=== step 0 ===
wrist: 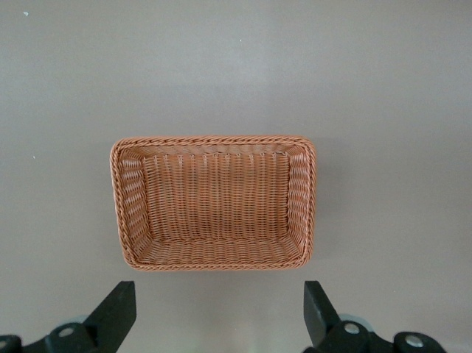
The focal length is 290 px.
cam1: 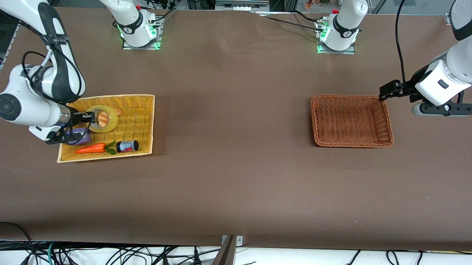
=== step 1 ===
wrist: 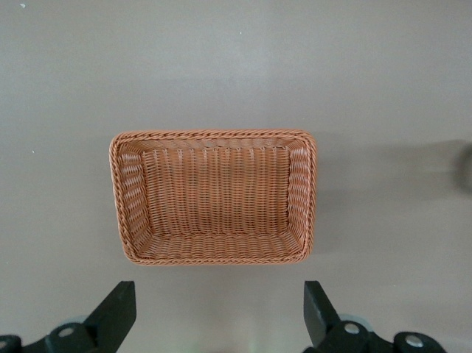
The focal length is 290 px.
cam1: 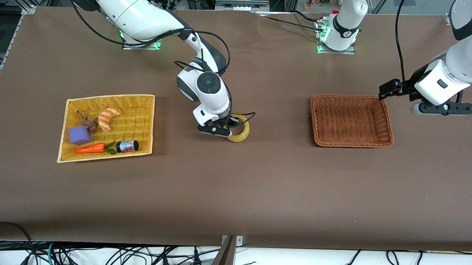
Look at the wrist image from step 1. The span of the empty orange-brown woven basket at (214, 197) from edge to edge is 239 mm.
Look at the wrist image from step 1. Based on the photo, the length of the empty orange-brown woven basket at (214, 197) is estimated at 343 mm.
